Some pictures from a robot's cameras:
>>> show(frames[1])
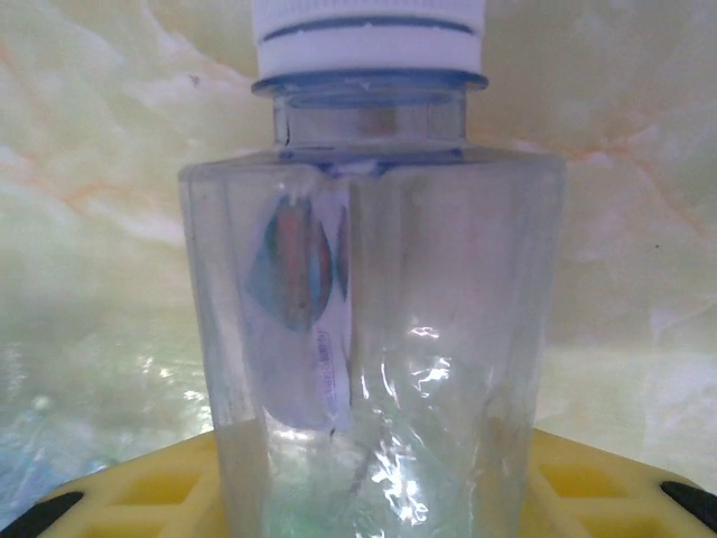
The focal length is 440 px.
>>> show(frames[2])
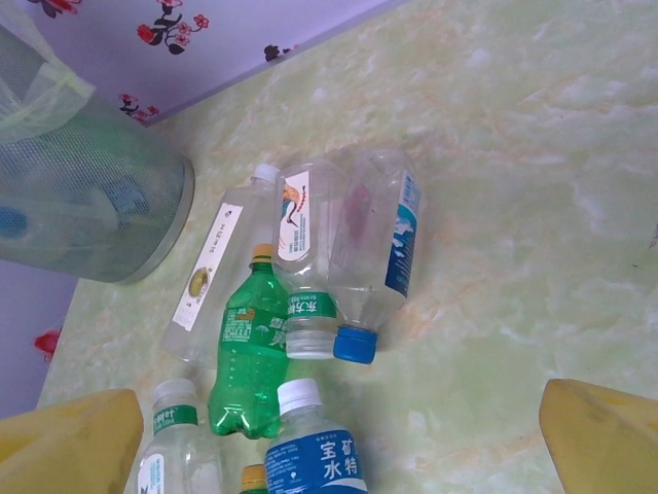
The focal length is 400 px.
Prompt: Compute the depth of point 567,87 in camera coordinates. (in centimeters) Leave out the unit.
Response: 30.2

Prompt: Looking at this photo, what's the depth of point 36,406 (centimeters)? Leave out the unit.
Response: 58.3

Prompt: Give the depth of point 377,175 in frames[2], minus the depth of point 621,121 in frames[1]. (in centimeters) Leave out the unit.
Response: 24.0

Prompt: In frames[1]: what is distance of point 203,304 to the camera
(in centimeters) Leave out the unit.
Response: 11.2

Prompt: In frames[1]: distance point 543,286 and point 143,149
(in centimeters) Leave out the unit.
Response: 10.1

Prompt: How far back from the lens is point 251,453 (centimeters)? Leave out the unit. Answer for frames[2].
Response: 34.4

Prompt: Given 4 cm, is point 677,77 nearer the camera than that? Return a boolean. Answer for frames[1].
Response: False

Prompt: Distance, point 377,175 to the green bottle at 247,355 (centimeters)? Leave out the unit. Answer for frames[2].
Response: 17.9

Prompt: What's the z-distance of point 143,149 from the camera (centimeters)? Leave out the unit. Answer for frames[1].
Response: 10.3

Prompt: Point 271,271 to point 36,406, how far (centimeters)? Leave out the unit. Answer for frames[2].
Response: 49.4

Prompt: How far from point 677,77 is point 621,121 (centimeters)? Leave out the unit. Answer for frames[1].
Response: 1.3

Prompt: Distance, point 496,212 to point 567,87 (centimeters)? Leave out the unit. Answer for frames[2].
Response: 11.1

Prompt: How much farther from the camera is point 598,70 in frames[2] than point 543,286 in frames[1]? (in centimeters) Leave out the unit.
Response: 18.9

